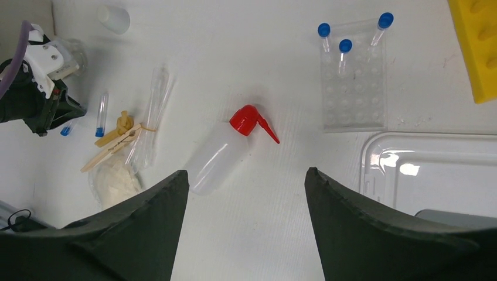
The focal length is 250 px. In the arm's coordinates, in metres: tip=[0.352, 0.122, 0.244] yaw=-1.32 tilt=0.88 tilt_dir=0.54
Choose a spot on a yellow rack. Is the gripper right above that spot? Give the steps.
Yellow rack: pixel (477, 47)
Spot straight below the gripper: (301, 147)
Gap right in the picture ≈ 0.195 m
Gap up in the picture ≈ 0.115 m
Picture right, in the arm's axes = (cos(yaw), sin(yaw)) = (cos(-1.32), sin(-1.32)) = (0.248, -0.969)
Picture up, in the arm's axes = (-sin(yaw), cos(yaw)) = (0.969, 0.248)
Move = gap right × picture right + gap up × picture up = 0.195 × (0.248, -0.969) + 0.115 × (0.969, 0.248) = (0.160, -0.160) m
Goal = tip + move = (0.352, 0.122) + (0.160, -0.160) = (0.512, -0.038) m
Distance to move = √(0.160² + (-0.160)²) = 0.226 m
Lined up (within 0.02 m)? 0.226 ≥ 0.02, so no
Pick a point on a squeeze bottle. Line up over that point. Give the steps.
Squeeze bottle: pixel (225, 154)
Spot straight below the gripper: (301, 147)
Gap right in the picture ≈ -0.096 m
Gap up in the picture ≈ -0.008 m
Picture right, in the arm's axes = (cos(yaw), sin(yaw)) = (cos(-1.32), sin(-1.32)) = (0.248, -0.969)
Picture up, in the arm's axes = (-sin(yaw), cos(yaw)) = (0.969, 0.248)
Move = gap right × picture right + gap up × picture up = -0.096 × (0.248, -0.969) + (-0.008) × (0.969, 0.248) = (-0.032, 0.091) m
Goal = tip + move = (0.352, 0.122) + (-0.032, 0.091) = (0.320, 0.213) m
Distance to move = √((-0.032)² + 0.091²) = 0.096 m
Lined up before moving (within 0.02 m)? 0.096 ≥ 0.02, so no
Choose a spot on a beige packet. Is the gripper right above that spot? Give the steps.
Beige packet: pixel (117, 178)
Spot straight below the gripper: (301, 147)
Gap right in the picture ≈ -0.323 m
Gap up in the picture ≈ -0.061 m
Picture right, in the arm's axes = (cos(yaw), sin(yaw)) = (cos(-1.32), sin(-1.32)) = (0.248, -0.969)
Picture up, in the arm's axes = (-sin(yaw), cos(yaw)) = (0.969, 0.248)
Move = gap right × picture right + gap up × picture up = -0.323 × (0.248, -0.969) + (-0.061) × (0.969, 0.248) = (-0.139, 0.298) m
Goal = tip + move = (0.352, 0.122) + (-0.139, 0.298) = (0.213, 0.420) m
Distance to move = √((-0.139)² + 0.298²) = 0.329 m
Lined up (within 0.02 m)? 0.329 ≥ 0.02, so no
